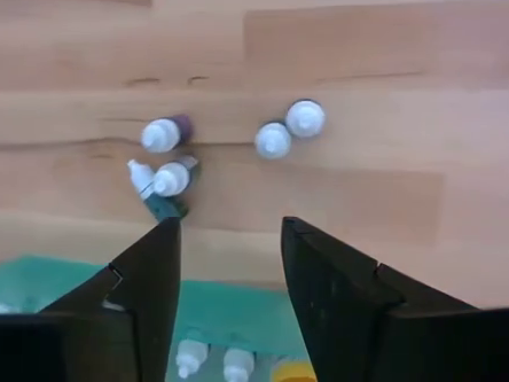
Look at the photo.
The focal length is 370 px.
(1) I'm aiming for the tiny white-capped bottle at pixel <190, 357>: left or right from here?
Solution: left
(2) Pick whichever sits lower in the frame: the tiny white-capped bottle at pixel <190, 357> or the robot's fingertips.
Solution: the tiny white-capped bottle at pixel <190, 357>
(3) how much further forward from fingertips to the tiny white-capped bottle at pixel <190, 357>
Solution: 6.8 centimetres
